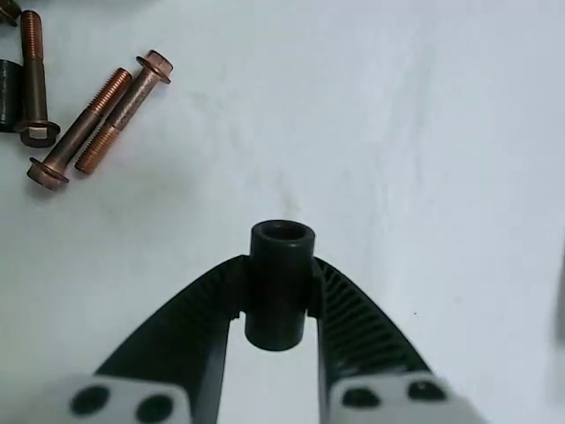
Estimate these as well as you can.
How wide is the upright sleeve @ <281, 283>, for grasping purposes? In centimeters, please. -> 2 cm
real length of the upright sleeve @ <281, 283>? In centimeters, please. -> 4 cm
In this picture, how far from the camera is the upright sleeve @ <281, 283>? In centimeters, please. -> 12 cm
